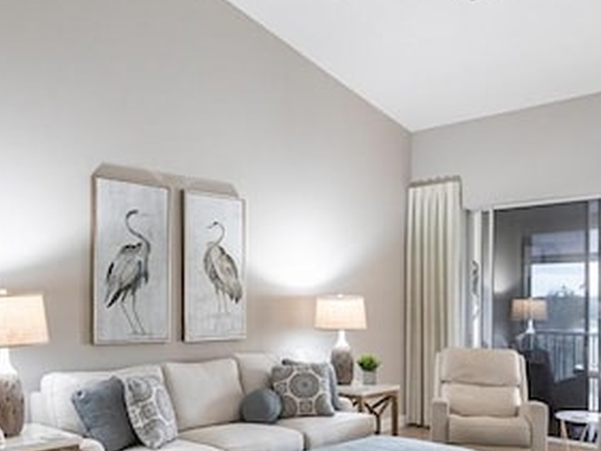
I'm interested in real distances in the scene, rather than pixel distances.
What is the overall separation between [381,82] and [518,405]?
303 centimetres

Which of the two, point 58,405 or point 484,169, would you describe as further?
point 484,169

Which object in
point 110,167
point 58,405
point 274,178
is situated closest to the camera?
point 58,405

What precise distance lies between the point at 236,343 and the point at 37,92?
7.70ft

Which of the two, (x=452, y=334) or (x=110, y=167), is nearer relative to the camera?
(x=110, y=167)

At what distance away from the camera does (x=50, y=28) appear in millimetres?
4089

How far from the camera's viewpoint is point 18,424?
129 inches

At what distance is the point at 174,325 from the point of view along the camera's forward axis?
4.63 metres

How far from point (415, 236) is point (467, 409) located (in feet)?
7.02

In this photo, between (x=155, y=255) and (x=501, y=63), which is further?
(x=501, y=63)

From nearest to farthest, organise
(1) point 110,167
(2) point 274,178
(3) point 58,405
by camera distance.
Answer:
(3) point 58,405 < (1) point 110,167 < (2) point 274,178

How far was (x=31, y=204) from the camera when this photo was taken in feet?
12.8

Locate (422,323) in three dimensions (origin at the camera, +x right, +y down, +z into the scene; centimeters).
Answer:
(118, 99, 643)

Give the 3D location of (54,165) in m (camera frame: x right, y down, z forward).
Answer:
(-1.58, -0.38, 4.05)

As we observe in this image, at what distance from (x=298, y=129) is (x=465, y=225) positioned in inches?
79.1

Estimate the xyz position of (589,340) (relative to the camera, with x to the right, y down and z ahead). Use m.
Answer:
(2.45, 1.01, 5.70)

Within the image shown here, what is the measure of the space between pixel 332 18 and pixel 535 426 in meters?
3.40

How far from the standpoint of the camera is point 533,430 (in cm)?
461

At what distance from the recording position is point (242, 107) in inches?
206

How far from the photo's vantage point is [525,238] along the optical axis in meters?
6.19

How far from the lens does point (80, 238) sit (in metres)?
4.12

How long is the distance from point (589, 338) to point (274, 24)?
3.75 m

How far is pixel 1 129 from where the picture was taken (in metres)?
3.81
